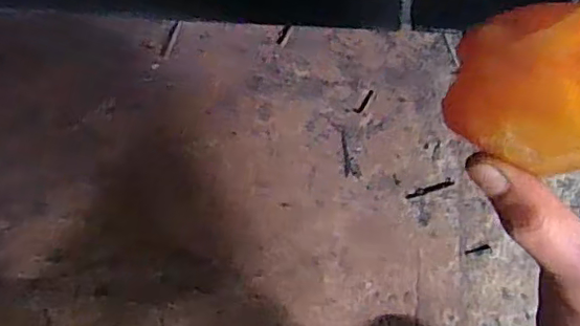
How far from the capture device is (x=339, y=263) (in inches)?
22.75

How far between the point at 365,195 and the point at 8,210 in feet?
1.106

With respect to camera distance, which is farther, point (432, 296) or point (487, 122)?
point (432, 296)

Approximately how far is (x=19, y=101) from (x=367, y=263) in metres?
0.362

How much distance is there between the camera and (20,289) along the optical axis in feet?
1.845

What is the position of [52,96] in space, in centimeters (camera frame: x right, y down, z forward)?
(-22.0, -6.2, 55.9)

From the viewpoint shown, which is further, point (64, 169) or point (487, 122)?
point (64, 169)

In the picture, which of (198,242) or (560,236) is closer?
(560,236)

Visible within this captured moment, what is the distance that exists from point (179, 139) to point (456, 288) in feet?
1.013

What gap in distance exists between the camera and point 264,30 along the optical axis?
0.572 metres

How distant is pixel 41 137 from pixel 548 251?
1.597 ft

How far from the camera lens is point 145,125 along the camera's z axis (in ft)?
1.887

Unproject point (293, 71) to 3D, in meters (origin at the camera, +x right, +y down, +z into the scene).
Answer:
(0.004, -0.089, 0.577)

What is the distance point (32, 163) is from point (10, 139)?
0.095ft

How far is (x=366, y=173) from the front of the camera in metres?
0.582

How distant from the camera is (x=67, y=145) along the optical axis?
0.567 metres

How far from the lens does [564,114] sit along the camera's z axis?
165 mm

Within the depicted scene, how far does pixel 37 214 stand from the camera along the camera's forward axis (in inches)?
22.34

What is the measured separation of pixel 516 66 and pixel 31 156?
49.6 centimetres

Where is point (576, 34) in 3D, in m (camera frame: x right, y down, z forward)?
(0.077, -0.035, 0.156)

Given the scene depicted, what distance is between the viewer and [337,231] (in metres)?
0.576
